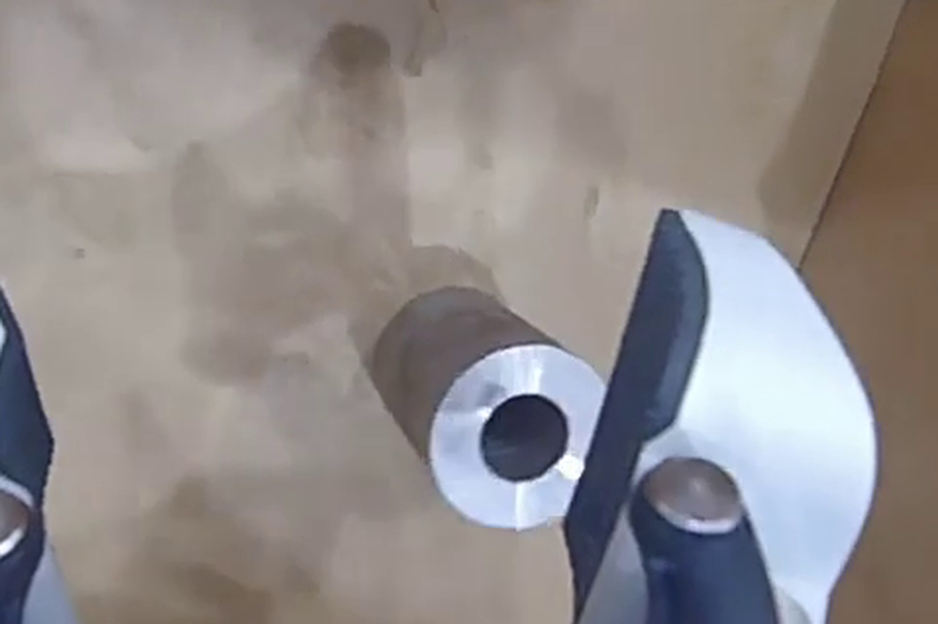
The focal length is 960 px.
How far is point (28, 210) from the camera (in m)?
0.209
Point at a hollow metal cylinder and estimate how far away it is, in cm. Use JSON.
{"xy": [481, 381], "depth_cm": 18.5}
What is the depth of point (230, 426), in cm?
23.3
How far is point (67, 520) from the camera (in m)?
0.230
